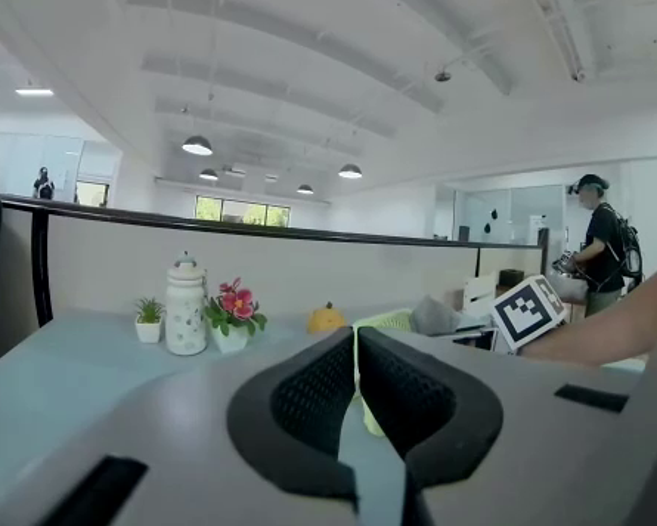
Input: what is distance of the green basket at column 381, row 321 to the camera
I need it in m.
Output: 0.325m
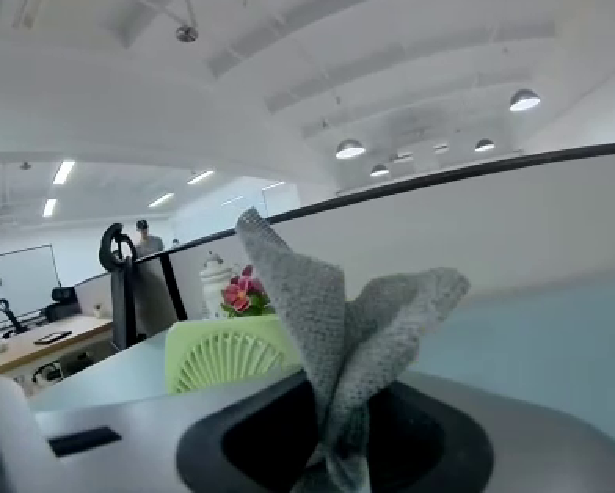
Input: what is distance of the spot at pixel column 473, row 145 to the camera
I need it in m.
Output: 4.842m
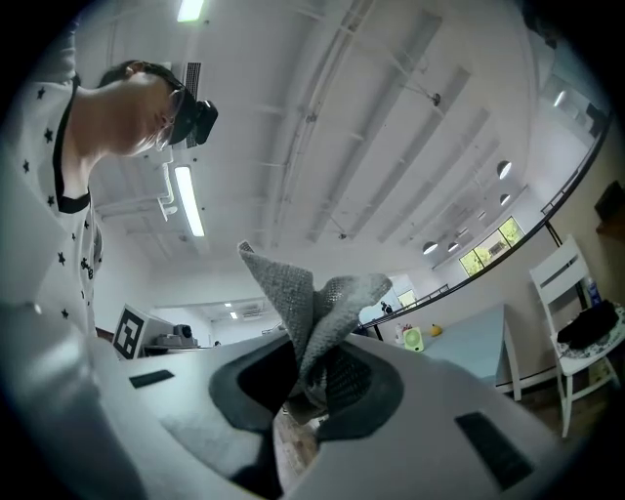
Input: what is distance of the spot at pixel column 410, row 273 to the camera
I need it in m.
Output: 5.157m
